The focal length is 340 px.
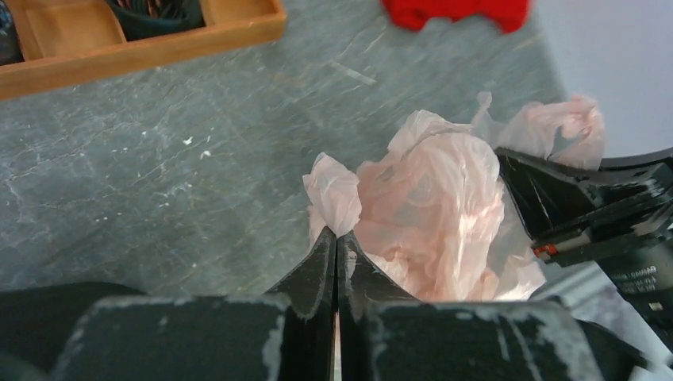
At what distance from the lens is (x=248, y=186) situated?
0.41m

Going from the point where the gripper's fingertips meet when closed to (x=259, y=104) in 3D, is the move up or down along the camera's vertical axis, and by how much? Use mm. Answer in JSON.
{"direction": "up", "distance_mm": 126}

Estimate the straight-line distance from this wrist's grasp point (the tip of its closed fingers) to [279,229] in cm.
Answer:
27.4

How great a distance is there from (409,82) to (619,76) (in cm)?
34.5

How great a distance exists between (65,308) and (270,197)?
223mm

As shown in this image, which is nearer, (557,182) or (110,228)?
(557,182)

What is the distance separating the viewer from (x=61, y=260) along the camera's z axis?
1.125 ft

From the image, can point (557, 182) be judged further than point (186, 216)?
No

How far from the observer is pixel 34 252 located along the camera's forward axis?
337 mm

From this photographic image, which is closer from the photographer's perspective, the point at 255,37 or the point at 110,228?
the point at 110,228

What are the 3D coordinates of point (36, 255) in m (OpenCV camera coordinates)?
(-0.303, 0.063, 0.338)

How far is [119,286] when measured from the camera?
0.35m

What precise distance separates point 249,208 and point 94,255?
6.43 inches

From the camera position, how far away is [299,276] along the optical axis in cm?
9.0

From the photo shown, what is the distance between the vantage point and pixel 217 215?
0.39m

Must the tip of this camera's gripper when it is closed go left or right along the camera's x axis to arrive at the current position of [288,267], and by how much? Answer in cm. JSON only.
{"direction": "left", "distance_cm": 6.2}

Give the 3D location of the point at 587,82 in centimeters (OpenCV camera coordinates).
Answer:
(42.0, -18.7, 58.0)

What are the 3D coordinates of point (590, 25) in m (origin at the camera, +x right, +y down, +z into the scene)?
(0.404, -0.271, 0.553)

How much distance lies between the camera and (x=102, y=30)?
0.38m

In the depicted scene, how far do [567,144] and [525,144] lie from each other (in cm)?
2.8

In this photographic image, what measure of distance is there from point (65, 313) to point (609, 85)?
788 mm

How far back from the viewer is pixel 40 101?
0.35 metres

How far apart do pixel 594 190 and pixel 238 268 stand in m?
0.34

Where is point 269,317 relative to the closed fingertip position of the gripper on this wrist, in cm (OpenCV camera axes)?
(-0.5, -0.7, -11.7)

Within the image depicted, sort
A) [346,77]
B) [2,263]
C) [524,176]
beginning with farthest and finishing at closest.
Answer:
[346,77], [2,263], [524,176]

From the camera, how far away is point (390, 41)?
493 millimetres

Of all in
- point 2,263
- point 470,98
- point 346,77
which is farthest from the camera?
point 470,98
